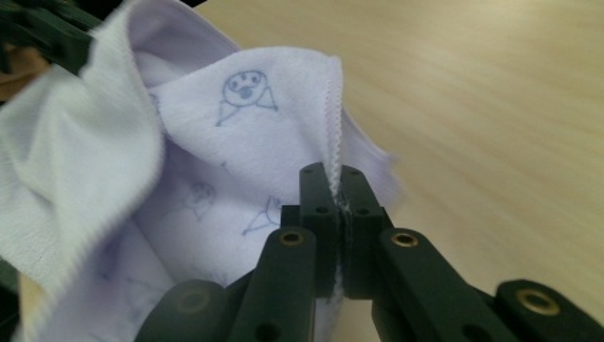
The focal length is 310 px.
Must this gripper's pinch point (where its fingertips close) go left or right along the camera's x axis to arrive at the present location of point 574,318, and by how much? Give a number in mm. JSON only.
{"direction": "right", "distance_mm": 34}

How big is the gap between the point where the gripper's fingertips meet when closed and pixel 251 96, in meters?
0.059

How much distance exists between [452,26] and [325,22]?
14.9cm

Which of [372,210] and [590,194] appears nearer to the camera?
[372,210]

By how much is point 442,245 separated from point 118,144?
197 mm

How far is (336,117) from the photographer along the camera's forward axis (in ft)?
0.366

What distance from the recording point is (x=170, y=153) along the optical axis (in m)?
0.163

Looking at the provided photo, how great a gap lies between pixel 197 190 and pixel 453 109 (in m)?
0.217

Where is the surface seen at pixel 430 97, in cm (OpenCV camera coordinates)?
(11.5, -6.5, 27.4)

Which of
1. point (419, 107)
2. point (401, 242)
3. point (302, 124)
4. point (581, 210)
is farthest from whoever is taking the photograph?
point (419, 107)

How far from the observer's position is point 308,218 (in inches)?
3.05

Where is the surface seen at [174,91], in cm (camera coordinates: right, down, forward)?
(-6.4, -4.0, 15.6)

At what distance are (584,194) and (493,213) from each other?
5.5cm

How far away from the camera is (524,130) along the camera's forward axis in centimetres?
23.2

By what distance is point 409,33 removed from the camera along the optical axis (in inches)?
13.33

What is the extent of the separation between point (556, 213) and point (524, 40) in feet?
0.623

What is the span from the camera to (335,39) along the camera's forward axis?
0.363 metres

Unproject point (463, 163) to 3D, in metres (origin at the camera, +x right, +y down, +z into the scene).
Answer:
(0.119, -0.005, 0.227)

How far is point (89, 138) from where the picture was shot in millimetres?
165

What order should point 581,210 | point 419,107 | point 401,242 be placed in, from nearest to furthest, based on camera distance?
point 401,242 → point 581,210 → point 419,107

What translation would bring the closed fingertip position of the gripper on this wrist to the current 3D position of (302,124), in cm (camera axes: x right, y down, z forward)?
(-0.8, -2.6, 1.6)

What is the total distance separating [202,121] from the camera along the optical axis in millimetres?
141

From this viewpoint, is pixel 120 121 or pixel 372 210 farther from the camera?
pixel 120 121

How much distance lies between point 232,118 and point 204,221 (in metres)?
0.059

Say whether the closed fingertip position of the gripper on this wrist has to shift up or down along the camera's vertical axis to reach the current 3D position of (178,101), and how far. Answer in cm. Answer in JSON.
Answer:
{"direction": "up", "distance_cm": 4.0}

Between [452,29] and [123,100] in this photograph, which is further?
[452,29]

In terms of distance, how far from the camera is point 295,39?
0.385 metres
